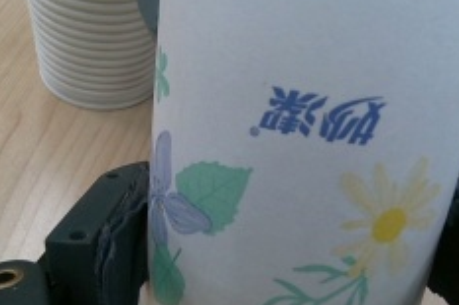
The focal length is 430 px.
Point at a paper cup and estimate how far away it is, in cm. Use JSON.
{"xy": [326, 50], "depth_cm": 5.8}
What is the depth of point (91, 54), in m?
0.22
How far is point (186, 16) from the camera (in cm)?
6.4
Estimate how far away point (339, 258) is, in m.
0.07
